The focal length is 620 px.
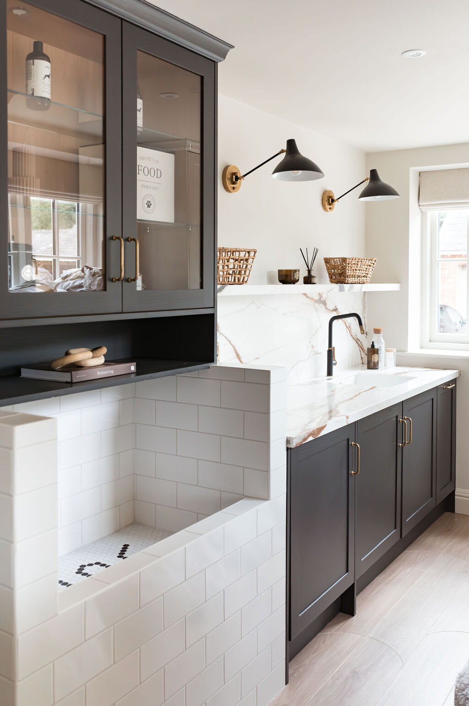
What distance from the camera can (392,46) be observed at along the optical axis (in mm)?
2275

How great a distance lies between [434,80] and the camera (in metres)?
2.65

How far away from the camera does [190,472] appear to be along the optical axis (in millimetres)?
2174

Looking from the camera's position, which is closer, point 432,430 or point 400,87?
point 400,87

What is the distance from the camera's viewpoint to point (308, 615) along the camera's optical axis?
2355 mm

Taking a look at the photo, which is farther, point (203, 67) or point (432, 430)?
point (432, 430)

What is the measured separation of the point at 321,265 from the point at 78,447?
2.14m

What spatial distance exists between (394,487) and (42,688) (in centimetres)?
216

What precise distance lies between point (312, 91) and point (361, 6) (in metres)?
0.85

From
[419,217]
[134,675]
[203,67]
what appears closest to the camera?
[134,675]

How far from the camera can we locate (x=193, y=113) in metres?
1.89

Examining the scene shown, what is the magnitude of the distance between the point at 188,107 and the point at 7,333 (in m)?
0.87

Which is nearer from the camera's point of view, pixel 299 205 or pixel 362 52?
pixel 362 52

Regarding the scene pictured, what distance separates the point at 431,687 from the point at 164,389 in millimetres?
1452

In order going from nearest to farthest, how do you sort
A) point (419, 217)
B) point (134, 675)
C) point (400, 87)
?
point (134, 675)
point (400, 87)
point (419, 217)

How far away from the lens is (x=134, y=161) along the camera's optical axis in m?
1.66

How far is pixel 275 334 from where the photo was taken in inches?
130

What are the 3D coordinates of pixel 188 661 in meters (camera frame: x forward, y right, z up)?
(1.71, -0.13, -0.86)

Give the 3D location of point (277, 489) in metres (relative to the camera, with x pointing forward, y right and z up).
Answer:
(2.08, 0.14, -0.46)

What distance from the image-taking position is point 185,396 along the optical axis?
218 centimetres

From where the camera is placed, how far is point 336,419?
246cm

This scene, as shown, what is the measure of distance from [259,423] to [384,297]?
2.49 meters

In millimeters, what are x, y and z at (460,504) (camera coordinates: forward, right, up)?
(3998, 1466, -985)
